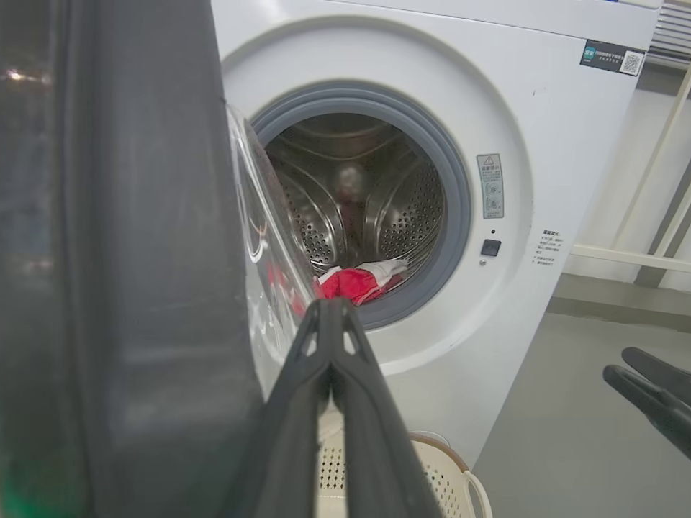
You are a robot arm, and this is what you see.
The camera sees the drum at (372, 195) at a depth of 79.2 cm.
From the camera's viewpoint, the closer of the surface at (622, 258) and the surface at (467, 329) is the surface at (467, 329).
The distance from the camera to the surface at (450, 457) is 54.2 cm.
